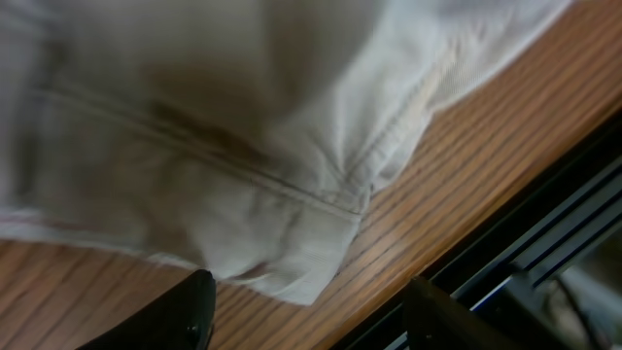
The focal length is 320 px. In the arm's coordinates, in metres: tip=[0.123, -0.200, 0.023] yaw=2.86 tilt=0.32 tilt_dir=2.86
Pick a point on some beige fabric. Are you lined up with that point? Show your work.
Beige fabric: pixel (212, 120)
Where the gripper would land: (293, 248)
Gap right in the picture ≈ -0.021 m
Gap up in the picture ≈ 0.045 m
Picture right, in the arm's axes = (cos(yaw), sin(yaw)) = (cos(2.86), sin(2.86)) = (-0.961, 0.278)
Picture up, in the arm's axes = (-sin(yaw), cos(yaw)) = (-0.278, -0.961)
Move = gap right · picture right + gap up · picture up = -0.021 · (-0.961, 0.278) + 0.045 · (-0.278, -0.961) = (0.008, -0.049) m
New position = tip + move = (0.123, -0.200) + (0.008, -0.049) = (0.131, -0.249) m
Length of the move = √(0.008² + (-0.049)²) = 0.050 m
Lined up (within 0.02 m)? 0.050 ≥ 0.02, so no
